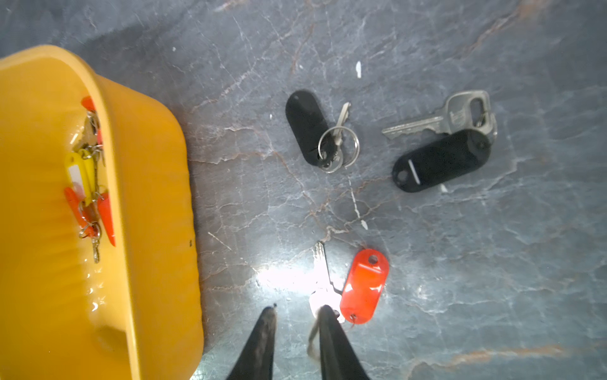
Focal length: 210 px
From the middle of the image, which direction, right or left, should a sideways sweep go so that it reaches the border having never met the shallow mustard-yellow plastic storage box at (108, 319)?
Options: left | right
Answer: right
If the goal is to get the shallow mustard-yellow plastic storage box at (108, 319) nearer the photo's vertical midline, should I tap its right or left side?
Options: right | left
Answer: left
